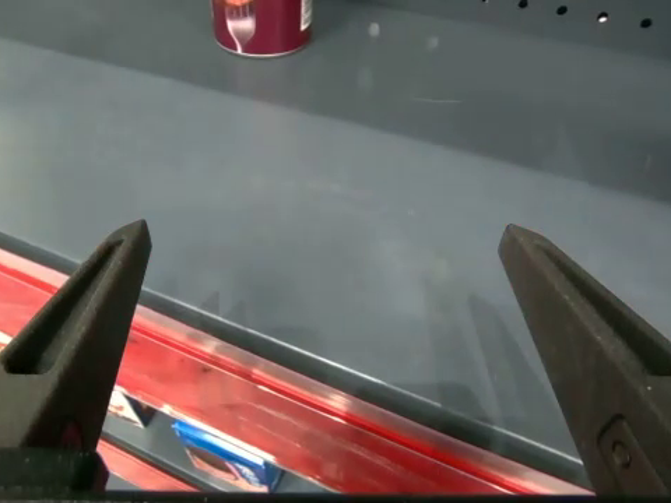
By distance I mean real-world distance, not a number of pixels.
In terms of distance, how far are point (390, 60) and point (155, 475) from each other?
1.572ft

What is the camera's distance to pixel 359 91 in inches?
10.38

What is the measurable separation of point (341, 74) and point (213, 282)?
161 millimetres

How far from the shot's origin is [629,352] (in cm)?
8.6

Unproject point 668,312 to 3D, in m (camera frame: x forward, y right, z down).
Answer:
(0.183, 0.125, 0.023)

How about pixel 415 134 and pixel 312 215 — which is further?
pixel 415 134

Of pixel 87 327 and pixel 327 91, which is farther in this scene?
pixel 327 91

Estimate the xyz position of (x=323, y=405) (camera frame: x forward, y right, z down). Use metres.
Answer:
(0.152, -0.004, 0.051)

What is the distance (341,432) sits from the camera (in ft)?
0.508

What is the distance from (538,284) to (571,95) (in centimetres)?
20.9

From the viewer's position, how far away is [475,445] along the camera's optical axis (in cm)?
14.9

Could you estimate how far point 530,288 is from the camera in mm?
112

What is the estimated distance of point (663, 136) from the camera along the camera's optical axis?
251 mm

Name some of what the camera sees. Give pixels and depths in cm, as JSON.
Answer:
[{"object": "maroon can", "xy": [260, 24], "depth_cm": 27.2}]

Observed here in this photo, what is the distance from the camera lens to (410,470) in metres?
0.153

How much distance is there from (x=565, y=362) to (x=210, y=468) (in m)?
0.449

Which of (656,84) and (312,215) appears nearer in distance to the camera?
(312,215)

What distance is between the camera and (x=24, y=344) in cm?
7.5
